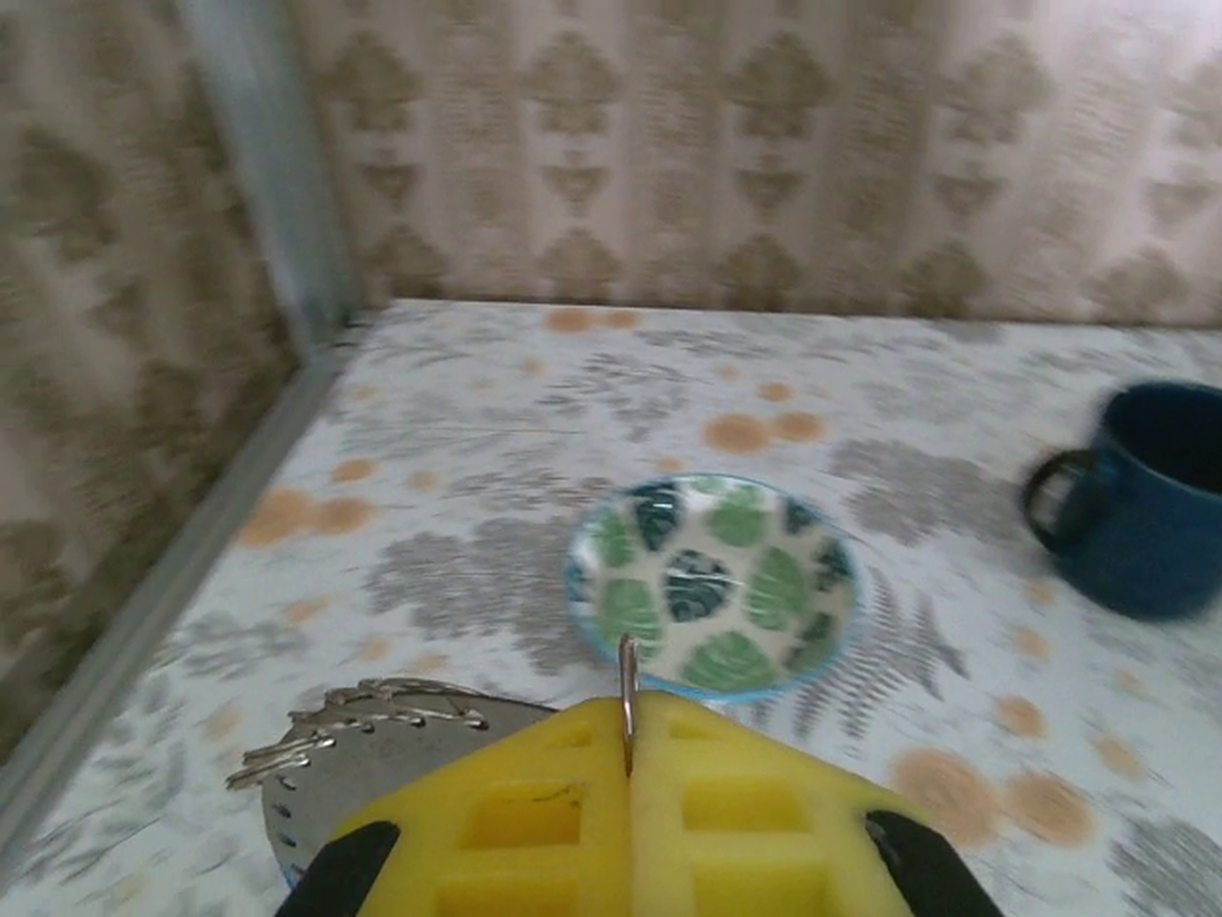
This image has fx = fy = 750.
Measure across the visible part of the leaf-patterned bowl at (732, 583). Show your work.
Physical size ≈ 12.1 cm
Opposite edges: (574, 540), (849, 632)
Size in pixels = √((849 - 574)² + (632 - 540)²) = 290 px
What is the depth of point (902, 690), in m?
0.33
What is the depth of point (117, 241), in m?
0.42
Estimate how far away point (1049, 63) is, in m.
0.47
